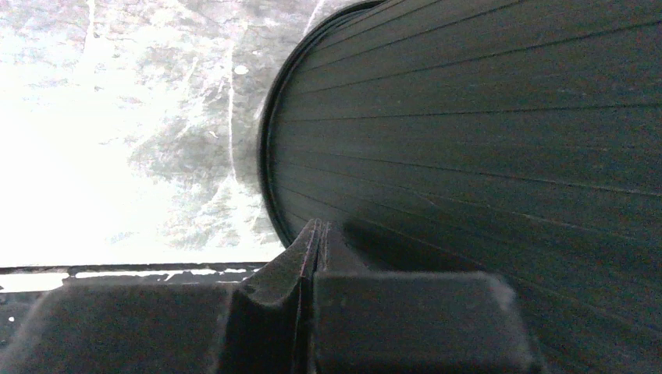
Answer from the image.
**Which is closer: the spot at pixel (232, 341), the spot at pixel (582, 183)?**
spot at pixel (232, 341)

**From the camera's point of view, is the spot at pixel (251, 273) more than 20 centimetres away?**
yes

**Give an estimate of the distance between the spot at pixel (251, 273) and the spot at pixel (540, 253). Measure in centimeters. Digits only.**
21.1

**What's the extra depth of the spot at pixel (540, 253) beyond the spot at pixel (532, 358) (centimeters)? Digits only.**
4.4

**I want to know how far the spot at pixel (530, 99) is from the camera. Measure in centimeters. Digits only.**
7.6

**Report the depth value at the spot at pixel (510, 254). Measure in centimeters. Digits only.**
8.0

